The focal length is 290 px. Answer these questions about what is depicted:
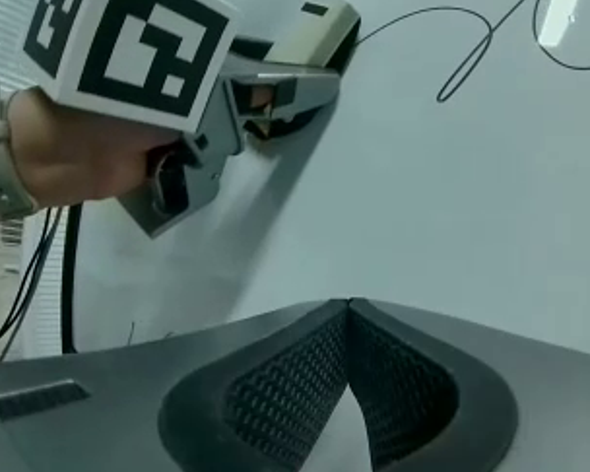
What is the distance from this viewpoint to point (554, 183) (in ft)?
0.438

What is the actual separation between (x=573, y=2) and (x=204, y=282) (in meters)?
0.408

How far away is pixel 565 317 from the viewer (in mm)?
136

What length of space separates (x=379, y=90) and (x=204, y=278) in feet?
0.808

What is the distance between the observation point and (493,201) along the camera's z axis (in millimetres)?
157

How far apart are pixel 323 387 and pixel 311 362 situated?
0.58 inches

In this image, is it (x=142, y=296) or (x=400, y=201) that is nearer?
(x=400, y=201)

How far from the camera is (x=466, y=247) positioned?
0.169 metres

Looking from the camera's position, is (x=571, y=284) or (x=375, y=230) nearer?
(x=571, y=284)

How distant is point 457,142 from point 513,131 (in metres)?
0.039

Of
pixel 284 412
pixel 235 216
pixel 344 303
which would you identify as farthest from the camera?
pixel 235 216

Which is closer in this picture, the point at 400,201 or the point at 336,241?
the point at 400,201

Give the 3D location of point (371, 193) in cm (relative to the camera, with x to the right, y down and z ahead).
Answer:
(5.5, -2.9, 20.5)

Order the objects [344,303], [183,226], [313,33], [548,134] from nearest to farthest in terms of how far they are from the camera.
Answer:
1. [344,303]
2. [548,134]
3. [313,33]
4. [183,226]

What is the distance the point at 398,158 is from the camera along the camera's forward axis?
0.629 ft

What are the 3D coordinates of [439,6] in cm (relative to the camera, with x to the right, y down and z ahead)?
(10.9, -17.6, 16.3)

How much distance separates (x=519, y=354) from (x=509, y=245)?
11.9cm

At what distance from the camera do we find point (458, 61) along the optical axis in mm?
160

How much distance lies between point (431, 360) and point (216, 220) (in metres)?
0.259

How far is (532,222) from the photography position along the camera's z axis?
14.4 cm

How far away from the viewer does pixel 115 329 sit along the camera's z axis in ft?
1.451

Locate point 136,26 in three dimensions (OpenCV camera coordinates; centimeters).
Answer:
(-6.7, -7.7, 9.3)

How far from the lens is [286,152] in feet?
0.815
